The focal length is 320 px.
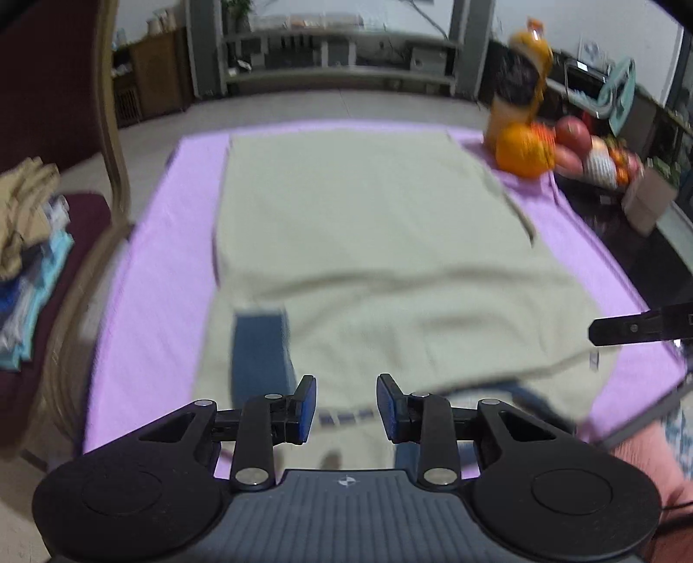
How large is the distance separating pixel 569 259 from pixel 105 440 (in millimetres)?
537

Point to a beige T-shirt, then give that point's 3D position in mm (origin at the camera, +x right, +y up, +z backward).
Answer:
(368, 243), at (21, 65, -327)

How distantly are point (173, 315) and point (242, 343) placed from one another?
0.292ft

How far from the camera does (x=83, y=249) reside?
0.925 ft

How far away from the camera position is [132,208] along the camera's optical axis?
99.5 centimetres

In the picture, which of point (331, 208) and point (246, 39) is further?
point (246, 39)

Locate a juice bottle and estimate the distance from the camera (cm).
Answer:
(520, 87), 39.6 cm

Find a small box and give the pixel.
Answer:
(650, 199)

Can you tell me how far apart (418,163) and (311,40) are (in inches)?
77.88

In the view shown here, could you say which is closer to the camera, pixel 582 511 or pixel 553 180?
pixel 582 511

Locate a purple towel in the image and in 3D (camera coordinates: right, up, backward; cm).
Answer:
(152, 282), at (-20.2, 2.6, -28.9)

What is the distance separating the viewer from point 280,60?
66.40 inches

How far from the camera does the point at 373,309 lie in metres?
0.270

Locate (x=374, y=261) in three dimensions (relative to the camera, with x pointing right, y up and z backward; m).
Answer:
(0.025, 0.044, -0.310)

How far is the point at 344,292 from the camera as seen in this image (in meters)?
0.281

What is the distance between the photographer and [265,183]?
0.398 m

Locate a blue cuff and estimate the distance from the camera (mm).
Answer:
[260,355], 229 mm

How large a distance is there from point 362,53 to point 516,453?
252.4 centimetres

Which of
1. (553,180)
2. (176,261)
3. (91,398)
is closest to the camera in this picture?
(91,398)

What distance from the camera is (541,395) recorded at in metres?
0.230

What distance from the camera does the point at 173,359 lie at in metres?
0.239

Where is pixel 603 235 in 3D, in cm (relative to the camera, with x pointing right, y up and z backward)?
(42.9, 12.1, -41.1)
